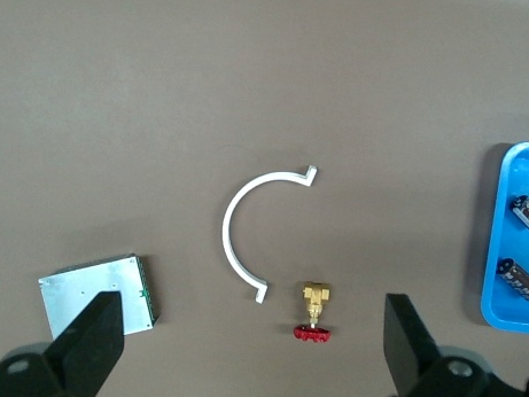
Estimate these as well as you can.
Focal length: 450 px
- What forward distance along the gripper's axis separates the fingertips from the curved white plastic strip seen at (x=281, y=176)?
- 0.438 metres.
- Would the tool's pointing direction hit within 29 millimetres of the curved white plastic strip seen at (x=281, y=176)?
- Yes.
